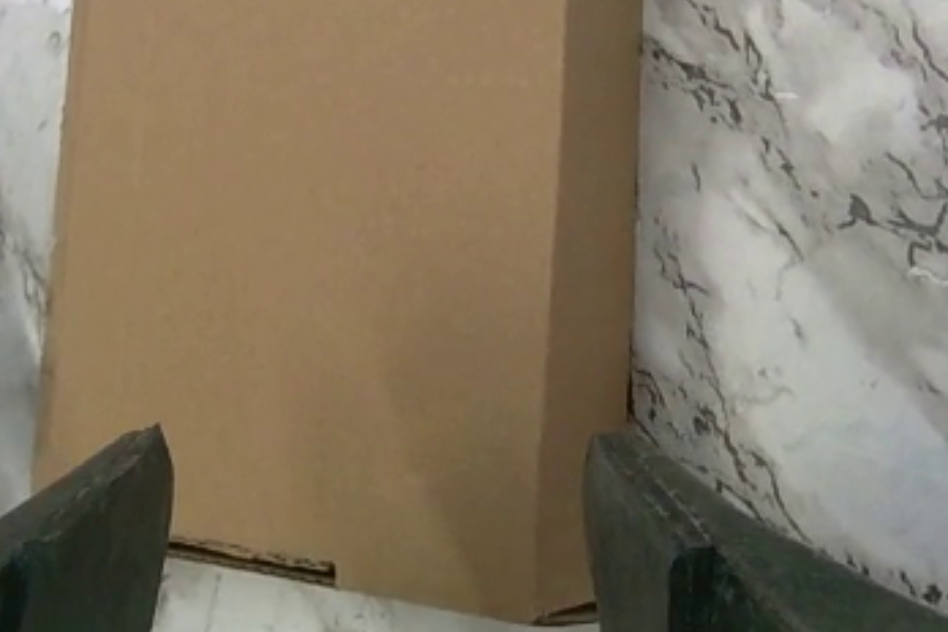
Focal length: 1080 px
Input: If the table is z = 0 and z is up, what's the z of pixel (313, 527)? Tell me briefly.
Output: Pixel (313, 527) is 3.3 centimetres above the table.
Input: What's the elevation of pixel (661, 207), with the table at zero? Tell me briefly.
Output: Relative to the table, the height of pixel (661, 207) is 0.0 centimetres.
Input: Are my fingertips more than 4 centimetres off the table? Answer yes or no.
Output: Yes
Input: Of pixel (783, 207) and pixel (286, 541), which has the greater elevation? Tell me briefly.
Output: Of pixel (783, 207) and pixel (286, 541), pixel (286, 541) is higher.
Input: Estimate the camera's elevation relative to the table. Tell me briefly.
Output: The camera is 18.1 centimetres above the table.
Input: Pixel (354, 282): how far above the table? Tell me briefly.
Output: Relative to the table, the height of pixel (354, 282) is 3.3 centimetres.
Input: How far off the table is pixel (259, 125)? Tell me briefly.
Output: Pixel (259, 125) is 3.3 centimetres above the table.
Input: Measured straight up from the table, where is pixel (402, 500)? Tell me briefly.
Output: Pixel (402, 500) is 3.3 centimetres above the table.
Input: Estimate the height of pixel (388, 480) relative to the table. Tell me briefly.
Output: Measured up from the table, pixel (388, 480) is at 3.3 centimetres.
